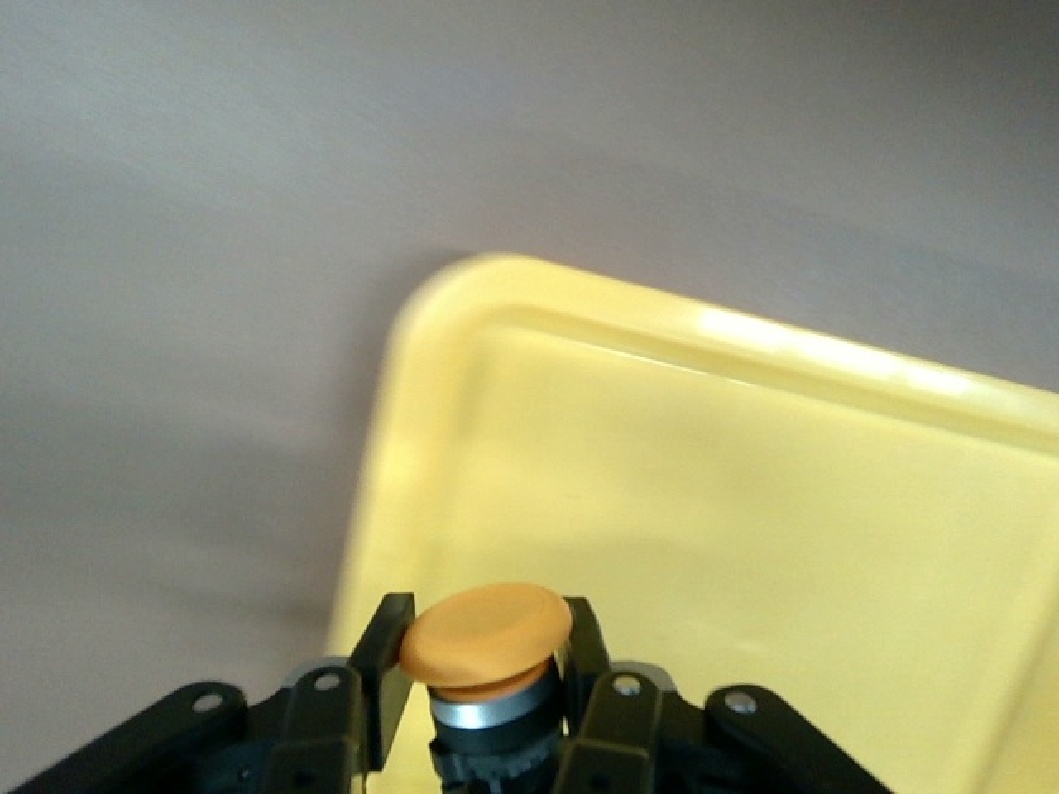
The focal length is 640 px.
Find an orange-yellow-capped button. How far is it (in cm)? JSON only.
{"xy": [487, 654], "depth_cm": 12.9}
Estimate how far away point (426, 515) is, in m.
0.24
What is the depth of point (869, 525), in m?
0.27
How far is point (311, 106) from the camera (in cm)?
20.5
